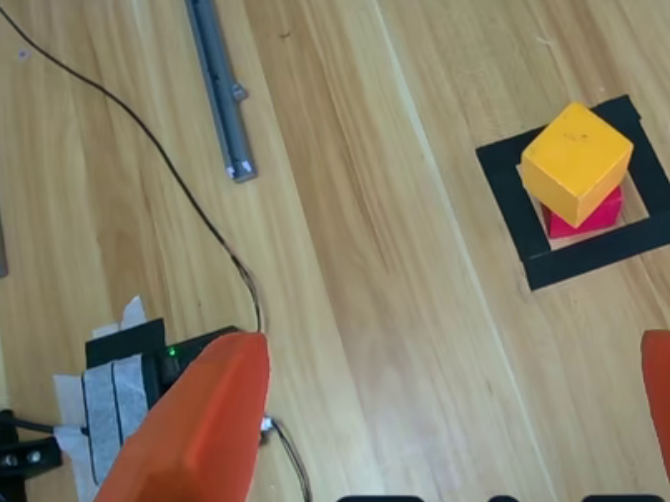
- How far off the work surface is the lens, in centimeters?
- 38 cm.
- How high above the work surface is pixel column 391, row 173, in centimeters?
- 0 cm.
